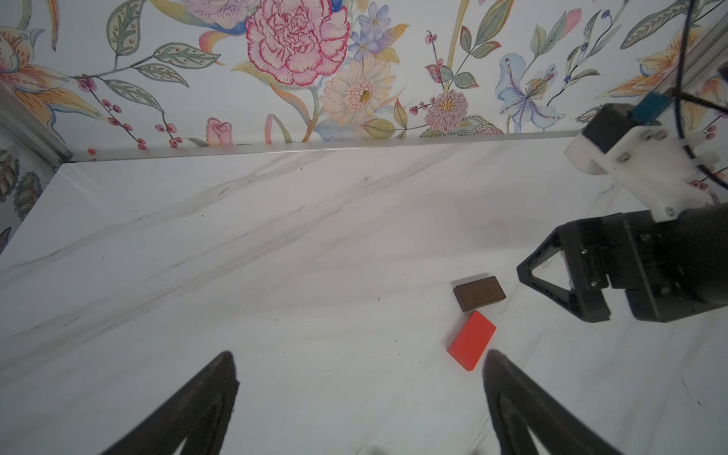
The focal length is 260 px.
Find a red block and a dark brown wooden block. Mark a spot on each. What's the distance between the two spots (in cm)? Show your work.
Red block: pixel (466, 349), depth ≈ 29.8 cm
Dark brown wooden block: pixel (481, 292), depth ≈ 33.8 cm
Gap in the image plane ≈ 6.3 cm
Depth gap = 33.8 - 29.8 = 4.0 cm
Distance = √(gap in the image plane² + depth gap²) = √(6.3² + 4.0²) = 7.5 cm
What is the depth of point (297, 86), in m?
0.447
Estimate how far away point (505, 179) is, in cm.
47.7
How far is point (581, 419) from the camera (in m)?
0.280
